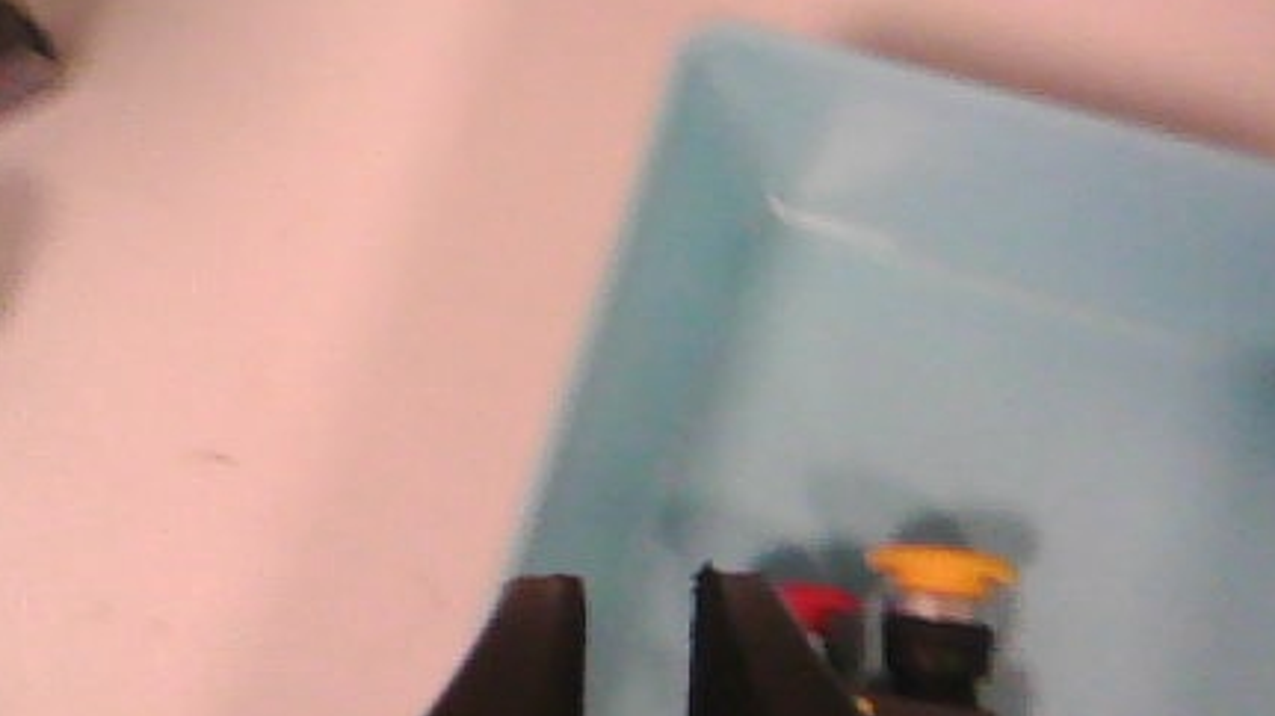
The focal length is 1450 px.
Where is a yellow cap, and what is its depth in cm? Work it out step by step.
Location: (959, 572)
Edges: (866, 561), (1013, 580)
Size in pixels = sqrt((1013 - 866)^2 + (580 - 561)^2) = 148 px
Real size ≈ 3.7 cm
Distance from the camera = focal length * real size / size in pixels = 1450 * 3.7 / 148 = 36.2 cm
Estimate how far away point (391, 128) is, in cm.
49.1
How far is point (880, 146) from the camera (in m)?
0.393
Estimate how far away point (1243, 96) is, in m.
0.451
